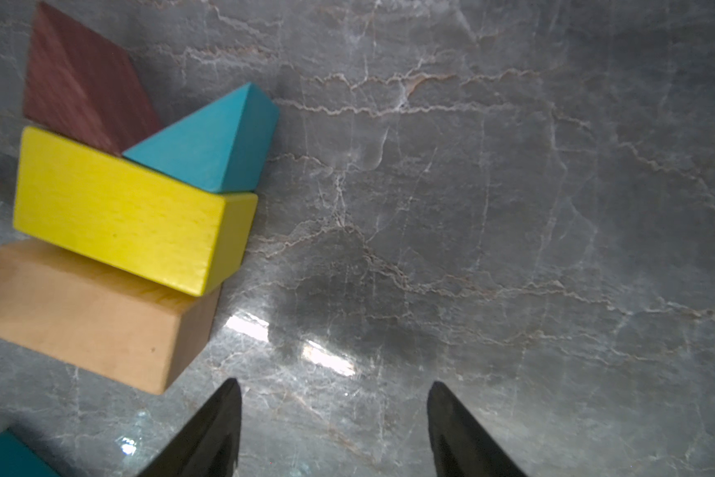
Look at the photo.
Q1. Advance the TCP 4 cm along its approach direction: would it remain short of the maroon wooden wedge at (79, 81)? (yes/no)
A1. No.

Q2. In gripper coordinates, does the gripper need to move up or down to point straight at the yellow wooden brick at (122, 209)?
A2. up

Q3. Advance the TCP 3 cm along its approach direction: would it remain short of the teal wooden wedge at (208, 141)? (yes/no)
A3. No.

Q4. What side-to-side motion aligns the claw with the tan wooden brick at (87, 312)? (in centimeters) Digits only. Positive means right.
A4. -7.5

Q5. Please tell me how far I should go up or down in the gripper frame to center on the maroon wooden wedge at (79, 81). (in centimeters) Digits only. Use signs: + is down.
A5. -9.0

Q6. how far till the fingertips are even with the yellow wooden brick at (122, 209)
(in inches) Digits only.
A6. 0.4

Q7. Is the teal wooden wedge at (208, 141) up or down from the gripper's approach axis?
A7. up

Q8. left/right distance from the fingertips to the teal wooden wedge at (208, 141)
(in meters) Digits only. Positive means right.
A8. -0.033

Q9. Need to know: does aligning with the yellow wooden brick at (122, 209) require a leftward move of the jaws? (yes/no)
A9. Yes.

